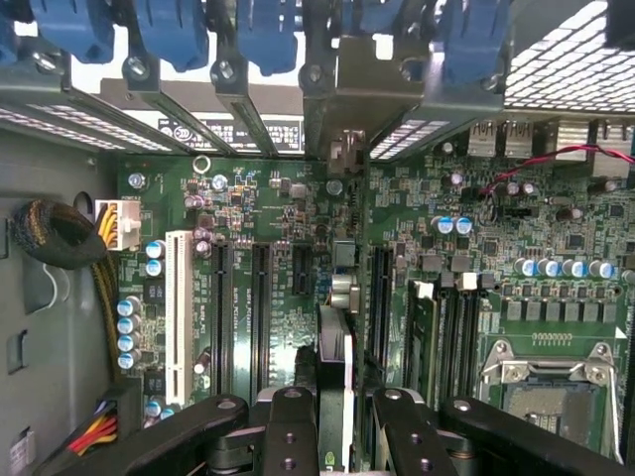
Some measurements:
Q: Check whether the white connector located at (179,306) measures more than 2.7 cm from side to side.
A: No
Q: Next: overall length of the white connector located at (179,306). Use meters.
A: 0.087 m
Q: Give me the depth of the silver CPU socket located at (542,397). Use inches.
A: 8.3 in
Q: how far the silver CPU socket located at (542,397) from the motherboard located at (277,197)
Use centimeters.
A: 17.8 cm
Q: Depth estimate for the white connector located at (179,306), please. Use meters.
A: 0.192 m
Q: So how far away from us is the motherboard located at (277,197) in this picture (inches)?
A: 7.9 in
